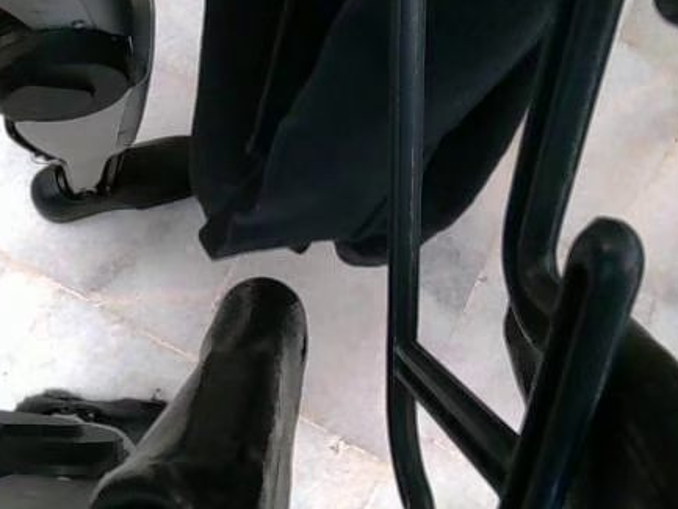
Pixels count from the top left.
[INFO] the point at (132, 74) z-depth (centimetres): 34.0
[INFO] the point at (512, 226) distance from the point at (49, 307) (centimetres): 61.9
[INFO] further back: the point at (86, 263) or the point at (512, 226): point at (86, 263)
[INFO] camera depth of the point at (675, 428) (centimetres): 6.4
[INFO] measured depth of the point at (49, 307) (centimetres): 61.7
